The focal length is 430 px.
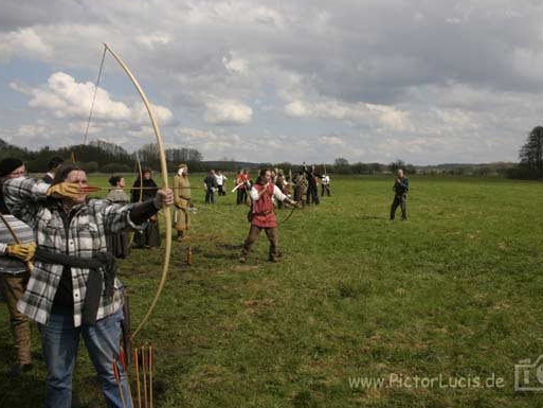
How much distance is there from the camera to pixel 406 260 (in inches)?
376

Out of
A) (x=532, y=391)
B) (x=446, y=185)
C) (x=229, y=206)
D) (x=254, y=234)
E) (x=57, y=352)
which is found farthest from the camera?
(x=446, y=185)

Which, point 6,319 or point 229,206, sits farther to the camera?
point 229,206

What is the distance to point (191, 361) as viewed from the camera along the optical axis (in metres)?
4.84

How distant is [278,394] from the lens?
414 cm

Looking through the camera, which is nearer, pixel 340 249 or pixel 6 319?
pixel 6 319

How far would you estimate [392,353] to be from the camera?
16.2 feet

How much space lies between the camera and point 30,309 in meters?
3.01

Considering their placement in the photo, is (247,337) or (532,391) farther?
(247,337)

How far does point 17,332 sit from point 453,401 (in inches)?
170

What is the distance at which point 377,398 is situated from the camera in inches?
160

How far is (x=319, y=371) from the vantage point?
4595 mm

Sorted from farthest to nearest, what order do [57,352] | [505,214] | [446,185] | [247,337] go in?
[446,185] → [505,214] → [247,337] → [57,352]

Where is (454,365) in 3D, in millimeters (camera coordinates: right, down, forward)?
(1996, 1754, 4640)

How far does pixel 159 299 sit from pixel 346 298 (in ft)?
9.81

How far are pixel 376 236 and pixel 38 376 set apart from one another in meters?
9.62

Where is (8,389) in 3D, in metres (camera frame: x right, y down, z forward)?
(-2.48, 1.75, 4.19)

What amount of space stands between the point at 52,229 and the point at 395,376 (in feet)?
11.6

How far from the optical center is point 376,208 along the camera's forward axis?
2104 centimetres

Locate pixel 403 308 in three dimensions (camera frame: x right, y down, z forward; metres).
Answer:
(1.97, 1.56, 6.36)

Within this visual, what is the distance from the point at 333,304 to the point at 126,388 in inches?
155

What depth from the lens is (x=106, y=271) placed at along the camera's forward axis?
315cm

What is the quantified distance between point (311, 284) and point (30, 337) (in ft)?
14.5
